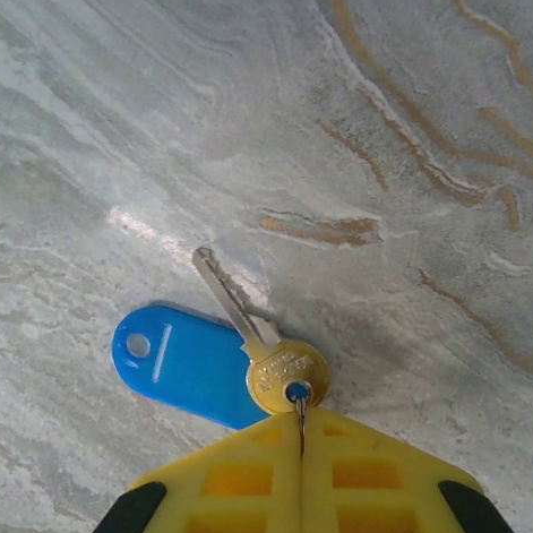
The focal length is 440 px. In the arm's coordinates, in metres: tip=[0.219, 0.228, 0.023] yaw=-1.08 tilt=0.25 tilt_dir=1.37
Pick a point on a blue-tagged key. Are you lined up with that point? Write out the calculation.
Blue-tagged key: at (286, 377)
Going straight down, the gripper lands at: (306, 415)
Error right in the picture ≈ -0.004 m
Error up in the picture ≈ 0.010 m
Picture right, in the arm's axes = (cos(yaw), sin(yaw)) = (cos(-1.08), sin(-1.08)) = (0.471, -0.882)
Picture up, in the arm's axes = (-sin(yaw), cos(yaw)) = (0.882, 0.471)
Move = error right * picture right + error up * picture up = -0.004 * (0.471, -0.882) + 0.010 * (0.882, 0.471) = (0.007, 0.008) m
Goal = tip + move = (0.219, 0.228) + (0.007, 0.008) = (0.226, 0.236) m
Distance to move = sqrt(0.007^2 + 0.008^2) = 0.011 m
Lined up (within 0.02 m)? 0.011 < 0.02, so yes
